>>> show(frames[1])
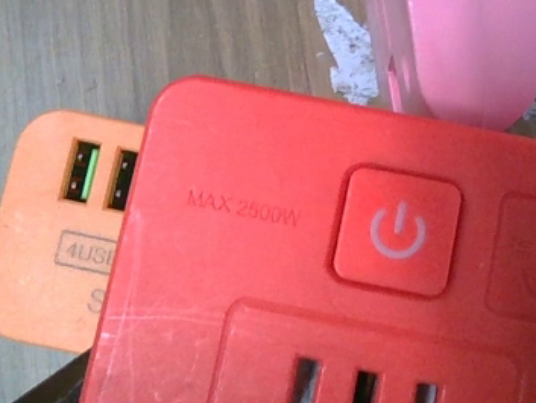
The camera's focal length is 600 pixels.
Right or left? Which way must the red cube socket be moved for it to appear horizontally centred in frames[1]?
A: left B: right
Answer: A
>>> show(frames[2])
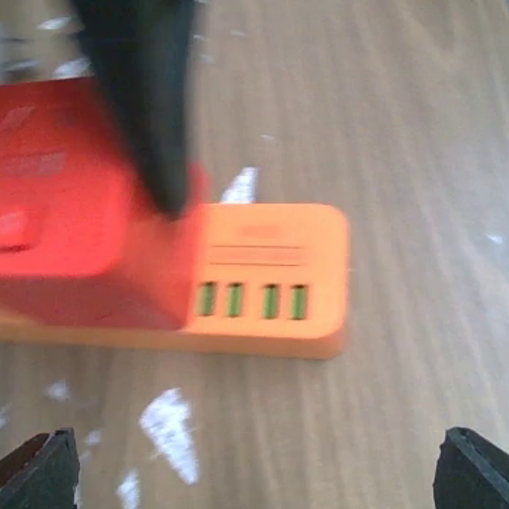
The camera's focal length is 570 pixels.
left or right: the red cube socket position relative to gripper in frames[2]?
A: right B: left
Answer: B
